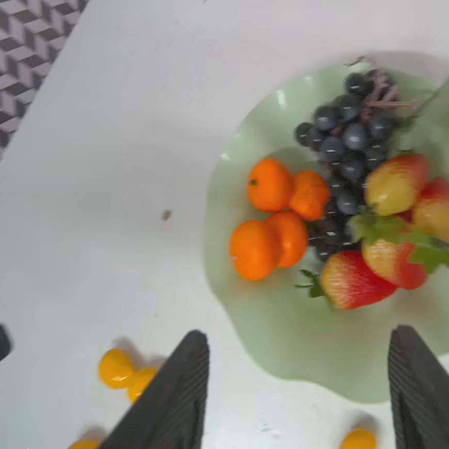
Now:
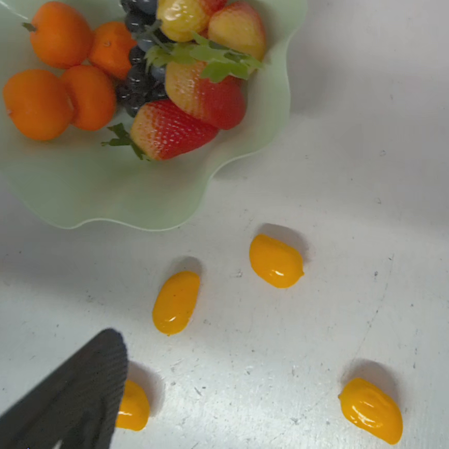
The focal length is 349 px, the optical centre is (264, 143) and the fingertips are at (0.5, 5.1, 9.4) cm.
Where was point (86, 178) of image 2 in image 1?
[286, 323]
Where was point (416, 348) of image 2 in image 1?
out of view
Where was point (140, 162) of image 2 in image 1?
[328, 311]
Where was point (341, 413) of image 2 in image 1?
out of view
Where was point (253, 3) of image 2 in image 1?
out of view
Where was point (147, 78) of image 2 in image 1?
[341, 234]
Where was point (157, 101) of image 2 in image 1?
[347, 254]
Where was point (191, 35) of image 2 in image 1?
[397, 214]
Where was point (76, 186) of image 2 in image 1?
[279, 332]
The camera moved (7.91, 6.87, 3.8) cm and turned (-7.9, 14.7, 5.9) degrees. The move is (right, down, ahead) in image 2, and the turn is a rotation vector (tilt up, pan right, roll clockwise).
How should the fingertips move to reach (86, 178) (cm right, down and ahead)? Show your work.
Match in image 1: (286, 323)
Lens distortion: small
Corrected for the turn = (286, 323) rotated by (7.9, -14.7, -5.9) degrees = (212, 269)
Parallax in x = 212 - 86 = 126 px
Pixels from centre = 212 - 264 = -52 px
Depth = (focal length × move right - pixels from centre × move ahead) / parallax = (349 × 7.91 - (-52) × 3.8) / 126 = (2760.59 - (-197.6)) / 126 = 2958.19 / 126 = 23.5 cm
Right of the camera ≈ -12.0 cm
Down from the camera ≈ 2.2 cm
From the fingertips = (right, down, depth) - fingertips = (-12.0, 2.2, 23.5) - (0.5, 5.1, 9.4) = (-12.5, -2.9, 14.1) cm
Is that point where the fingertips would close? no
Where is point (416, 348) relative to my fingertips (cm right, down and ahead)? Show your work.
Match in image 1: out of view, so can't triangulate
Depth ≈ 21.2 cm
Right of the camera ≈ 9.2 cm
Down from the camera ≈ 11.6 cm
From the fingertips = (right, down, depth) - fingertips = (9.2, 11.6, 21.2) - (0.5, 5.1, 9.4) = (8.7, 6.5, 11.8) cm
Is that point where the fingertips would close? no
